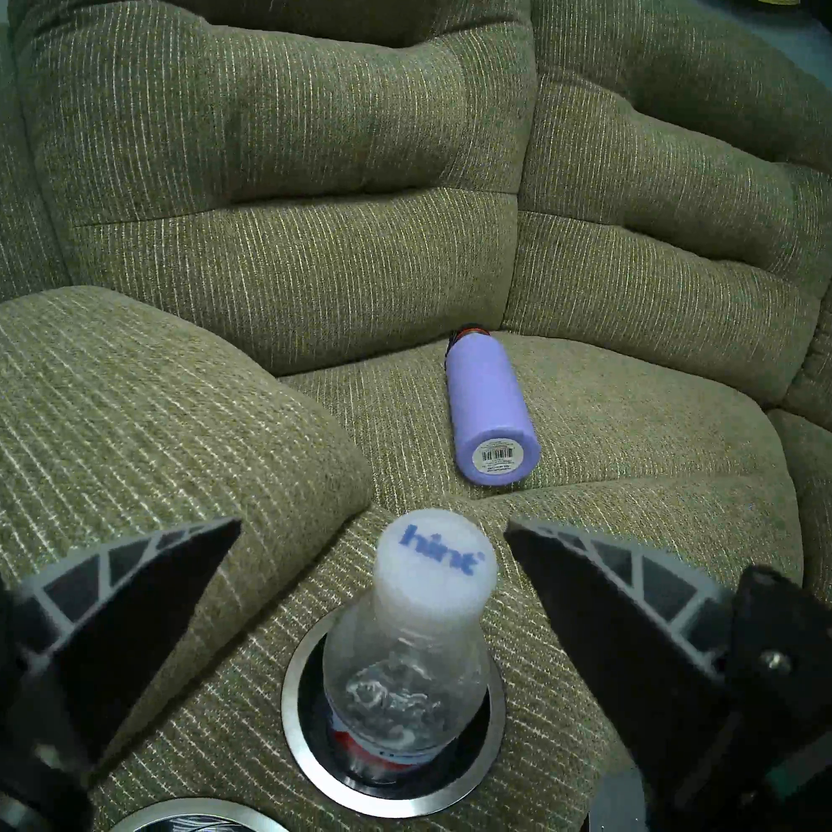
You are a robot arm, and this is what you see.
### Check whether the width of the lavender flask is under 0.1m. Reply YES or NO.
YES

### The lavender flask and the cup holder: which one is nearer to the camera?
cup holder

### Between the lavender flask at (486, 418) and the cup holder at (304, 749), how far is it? Measure in metres. No need to be exact. Digits only.
0.27

